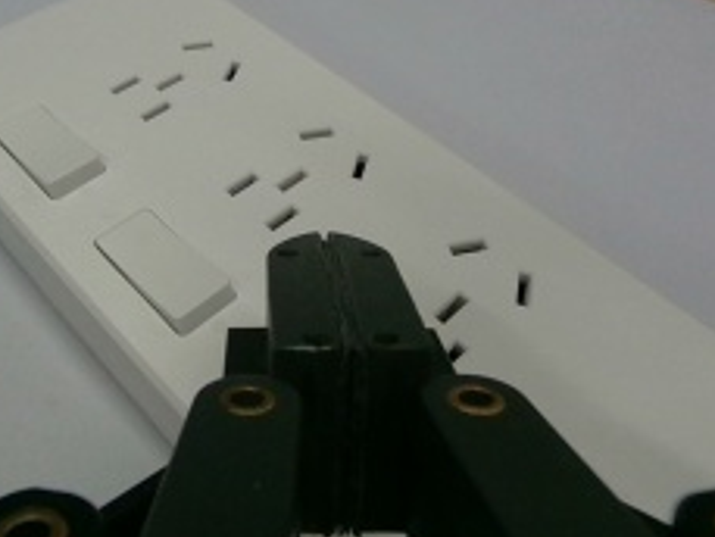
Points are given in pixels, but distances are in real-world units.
<question>How far would I have to move to get from the spot at 519,404 to the spot at 185,451 in a straight line? No need to be exact. Answer in a sentence.</question>
<answer>The spot at 185,451 lies at a distance from the spot at 519,404 of about 3 cm.</answer>
<question>What's the camera depth reading for the spot at 85,363? No need to be exact. Answer in a sentence.</question>
<answer>The spot at 85,363 has a depth from the camera of 14 cm.</answer>
<question>I'd like the distance from the camera to the spot at 682,429. No need to be exact. Tell me briefly.</question>
<answer>The depth at the spot at 682,429 is 13 cm.</answer>
<question>What's the distance to the spot at 519,404 from the camera position? No need to be exact. Answer in a sentence.</question>
<answer>From where the picture was taken, the spot at 519,404 is about 7 cm away.</answer>
